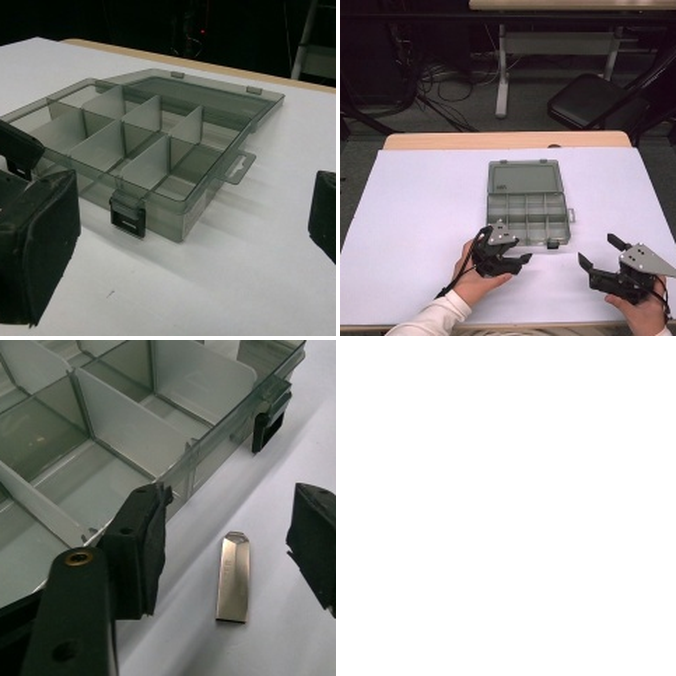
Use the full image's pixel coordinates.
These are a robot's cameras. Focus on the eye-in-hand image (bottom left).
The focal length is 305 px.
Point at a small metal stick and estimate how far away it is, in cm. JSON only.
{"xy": [235, 578], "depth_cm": 12.4}
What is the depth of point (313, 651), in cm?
11.7
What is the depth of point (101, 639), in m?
0.038
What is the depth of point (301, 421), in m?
0.184
